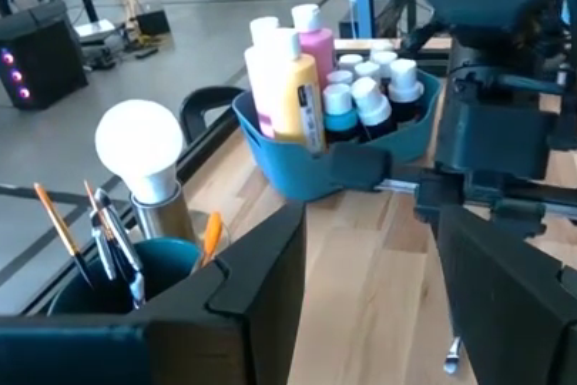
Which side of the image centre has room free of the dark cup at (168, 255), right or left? right
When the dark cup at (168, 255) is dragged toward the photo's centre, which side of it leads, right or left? right
